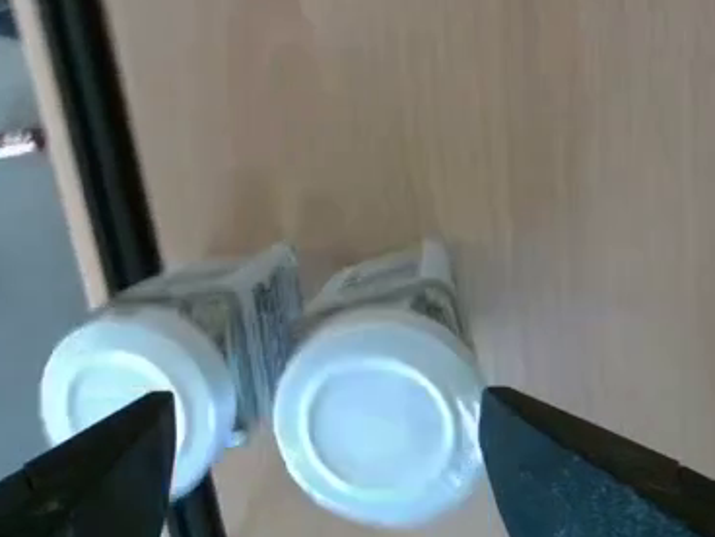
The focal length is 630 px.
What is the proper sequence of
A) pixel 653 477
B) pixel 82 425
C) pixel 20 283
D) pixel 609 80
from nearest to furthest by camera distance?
pixel 653 477 < pixel 82 425 < pixel 609 80 < pixel 20 283

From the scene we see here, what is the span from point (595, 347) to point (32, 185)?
117.1 cm

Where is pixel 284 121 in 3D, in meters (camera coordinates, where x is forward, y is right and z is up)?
(0.226, -0.027, 0.052)

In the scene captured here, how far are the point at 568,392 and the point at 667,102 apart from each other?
0.10 metres

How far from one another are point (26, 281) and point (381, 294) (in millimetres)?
1213

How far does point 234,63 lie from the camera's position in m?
0.22

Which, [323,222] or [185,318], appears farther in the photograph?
[323,222]

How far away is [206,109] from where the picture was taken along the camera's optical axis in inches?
8.98

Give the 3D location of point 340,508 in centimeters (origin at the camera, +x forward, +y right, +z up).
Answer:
(13.2, -0.4, -5.1)

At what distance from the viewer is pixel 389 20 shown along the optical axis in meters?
0.22

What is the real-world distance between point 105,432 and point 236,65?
173 millimetres

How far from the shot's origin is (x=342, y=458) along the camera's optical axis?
0.13 m

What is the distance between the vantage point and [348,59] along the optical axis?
0.722 feet

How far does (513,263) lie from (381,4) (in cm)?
9.8

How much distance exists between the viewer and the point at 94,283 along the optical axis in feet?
0.91

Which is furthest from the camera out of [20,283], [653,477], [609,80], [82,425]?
[20,283]

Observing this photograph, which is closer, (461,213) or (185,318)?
(185,318)

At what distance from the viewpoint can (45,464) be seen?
0.07 meters

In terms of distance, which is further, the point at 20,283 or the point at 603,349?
the point at 20,283

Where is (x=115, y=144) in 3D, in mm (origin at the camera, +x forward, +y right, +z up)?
(260, -103, 53)

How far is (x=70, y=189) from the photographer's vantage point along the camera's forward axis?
0.893 feet

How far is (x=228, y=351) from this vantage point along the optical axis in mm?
147

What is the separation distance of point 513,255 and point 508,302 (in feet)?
0.05
